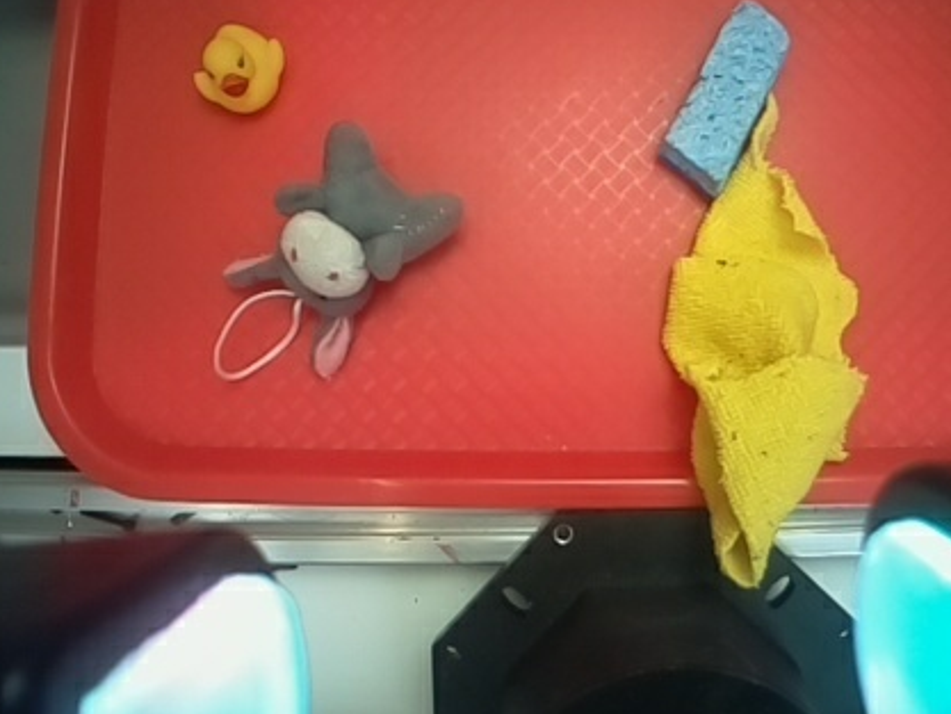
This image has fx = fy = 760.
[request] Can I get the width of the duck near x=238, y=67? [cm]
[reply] 2.9 centimetres
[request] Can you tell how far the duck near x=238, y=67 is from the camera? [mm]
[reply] 276 millimetres
